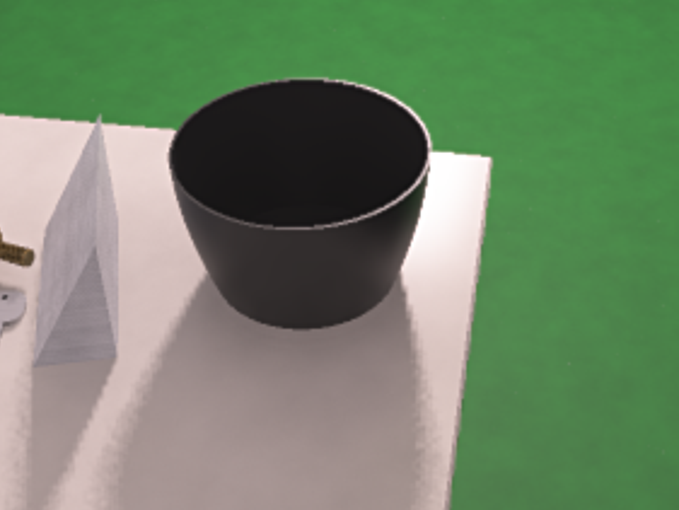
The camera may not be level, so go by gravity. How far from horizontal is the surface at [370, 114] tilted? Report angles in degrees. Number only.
84

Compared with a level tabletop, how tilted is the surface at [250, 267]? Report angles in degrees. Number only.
80

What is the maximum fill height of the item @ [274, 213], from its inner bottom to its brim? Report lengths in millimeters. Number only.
86

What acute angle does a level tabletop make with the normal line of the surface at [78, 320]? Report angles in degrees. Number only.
0

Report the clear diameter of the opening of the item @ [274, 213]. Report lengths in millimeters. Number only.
148

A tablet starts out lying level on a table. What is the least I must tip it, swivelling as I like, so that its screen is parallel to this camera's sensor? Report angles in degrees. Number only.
50

